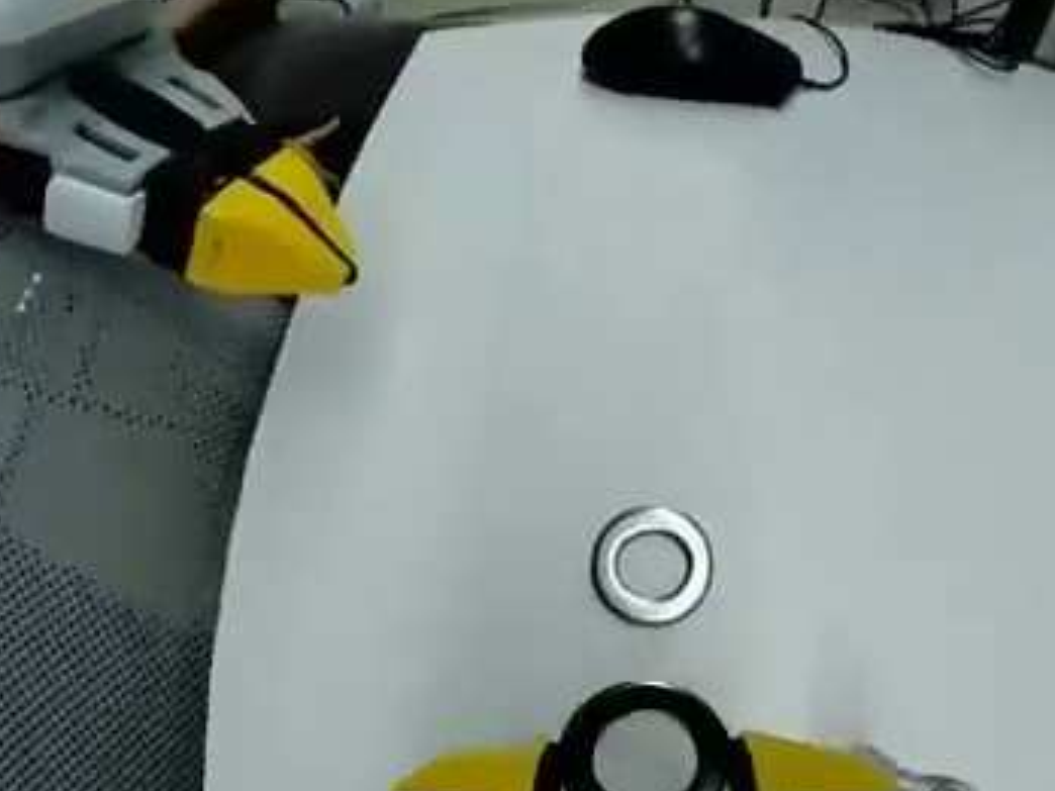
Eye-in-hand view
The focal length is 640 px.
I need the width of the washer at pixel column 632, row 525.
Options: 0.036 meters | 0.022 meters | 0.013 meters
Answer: 0.036 meters
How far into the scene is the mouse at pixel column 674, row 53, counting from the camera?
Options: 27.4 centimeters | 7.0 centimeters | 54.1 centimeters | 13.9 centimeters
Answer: 27.4 centimeters
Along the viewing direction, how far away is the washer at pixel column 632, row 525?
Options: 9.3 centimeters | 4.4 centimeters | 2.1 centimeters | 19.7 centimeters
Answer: 19.7 centimeters
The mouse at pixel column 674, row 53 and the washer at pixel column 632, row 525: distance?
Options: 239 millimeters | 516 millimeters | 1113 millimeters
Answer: 239 millimeters
